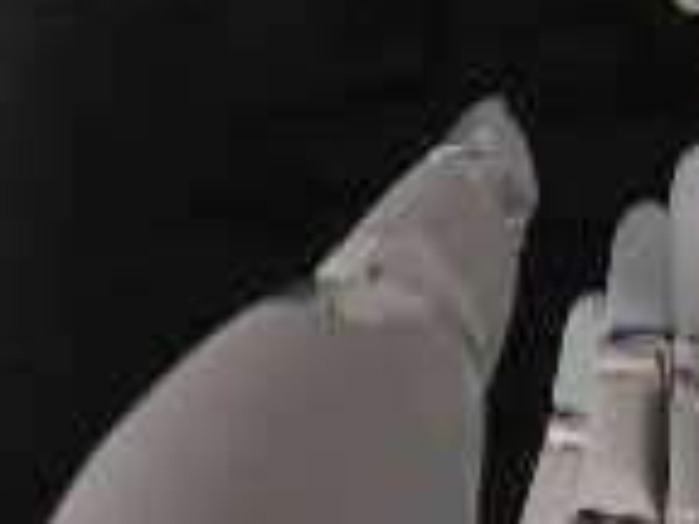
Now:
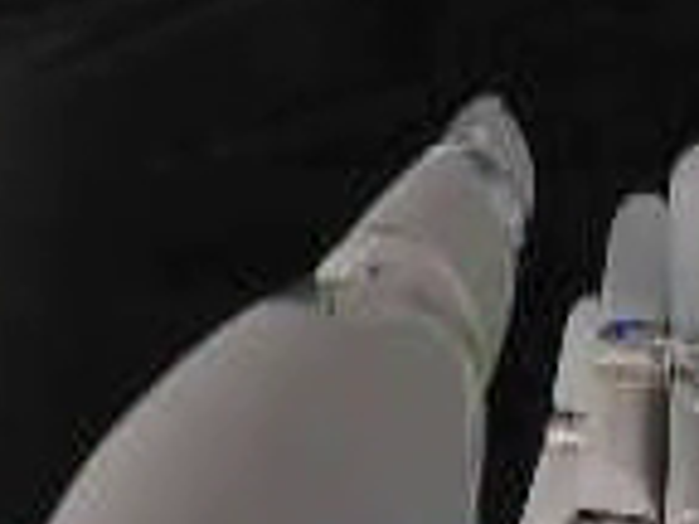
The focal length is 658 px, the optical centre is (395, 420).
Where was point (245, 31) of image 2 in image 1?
out of view
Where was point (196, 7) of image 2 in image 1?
out of view
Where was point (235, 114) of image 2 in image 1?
[238, 66]
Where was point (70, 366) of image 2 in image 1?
[75, 313]
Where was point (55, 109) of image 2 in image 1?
[59, 60]
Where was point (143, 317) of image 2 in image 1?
[147, 266]
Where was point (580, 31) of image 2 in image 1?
out of view
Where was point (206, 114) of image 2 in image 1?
[209, 65]
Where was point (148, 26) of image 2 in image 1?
out of view
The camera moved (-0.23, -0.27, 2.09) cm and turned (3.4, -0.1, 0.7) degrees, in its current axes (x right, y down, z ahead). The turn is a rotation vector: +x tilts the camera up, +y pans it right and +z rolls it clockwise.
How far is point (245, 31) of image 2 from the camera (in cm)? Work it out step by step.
In image 1: out of view, so can't triangulate
Depth by eye ≈ 100.0 cm
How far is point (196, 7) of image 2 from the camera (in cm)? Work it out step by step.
In image 1: out of view, so can't triangulate
Depth by eye ≈ 107.2 cm
